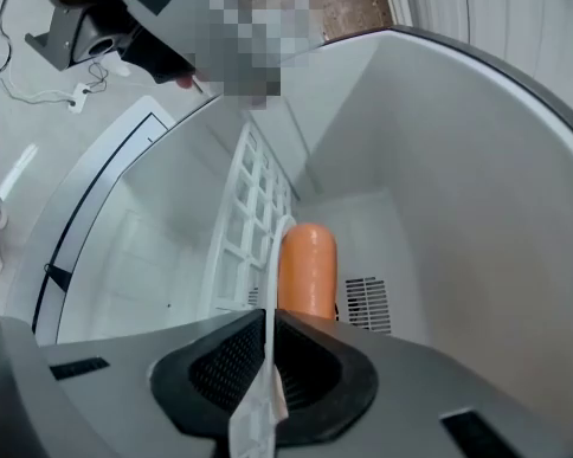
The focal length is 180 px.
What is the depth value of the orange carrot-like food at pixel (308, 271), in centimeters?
It's roughly 13.0 cm from the lens.
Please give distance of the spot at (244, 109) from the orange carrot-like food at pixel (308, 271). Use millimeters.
Close to 165 mm.
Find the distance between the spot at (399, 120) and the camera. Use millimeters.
It's roughly 141 mm from the lens.
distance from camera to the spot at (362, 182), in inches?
That's 9.4 in.
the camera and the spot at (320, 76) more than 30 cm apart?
No.
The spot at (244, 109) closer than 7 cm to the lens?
No.
